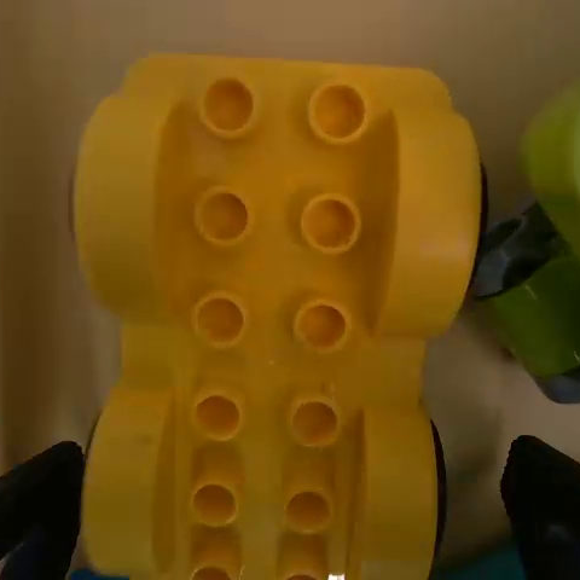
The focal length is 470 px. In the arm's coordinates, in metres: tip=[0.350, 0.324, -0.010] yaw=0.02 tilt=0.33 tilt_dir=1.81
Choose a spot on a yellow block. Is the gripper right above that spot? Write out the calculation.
Yellow block: at (277, 212)
Spot straight below the gripper: (296, 465)
Gap right in the picture ≈ -0.001 m
Gap up in the picture ≈ 0.050 m
Picture right, in the arm's axes = (cos(yaw), sin(yaw)) = (cos(0.02), sin(0.02)) = (1.000, 0.020)
Picture up, in the arm's axes = (-sin(yaw), cos(yaw)) = (-0.020, 1.000)
Move = gap right × picture right + gap up × picture up = -0.001 × (1.000, 0.020) + 0.050 × (-0.020, 1.000) = (-0.002, 0.050) m
Goal = tip + move = (0.350, 0.324) + (-0.002, 0.050) = (0.348, 0.374) m
Length of the move = √((-0.002)² + 0.050²) = 0.050 m
Lined up (within 0.02 m)? 0.050 ≥ 0.02, so no
